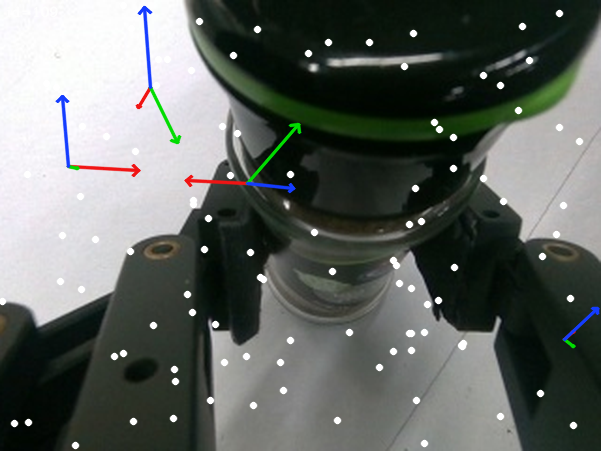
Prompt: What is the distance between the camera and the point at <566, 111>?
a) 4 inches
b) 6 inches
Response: b

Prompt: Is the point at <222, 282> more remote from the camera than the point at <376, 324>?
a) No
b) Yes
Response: a

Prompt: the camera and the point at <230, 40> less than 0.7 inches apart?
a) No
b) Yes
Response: a

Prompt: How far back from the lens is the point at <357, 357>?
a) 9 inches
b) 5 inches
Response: b

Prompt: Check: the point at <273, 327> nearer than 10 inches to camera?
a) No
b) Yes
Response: b

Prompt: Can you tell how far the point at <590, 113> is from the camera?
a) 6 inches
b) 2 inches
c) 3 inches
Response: a

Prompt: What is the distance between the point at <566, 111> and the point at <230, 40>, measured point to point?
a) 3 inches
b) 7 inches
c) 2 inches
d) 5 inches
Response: b

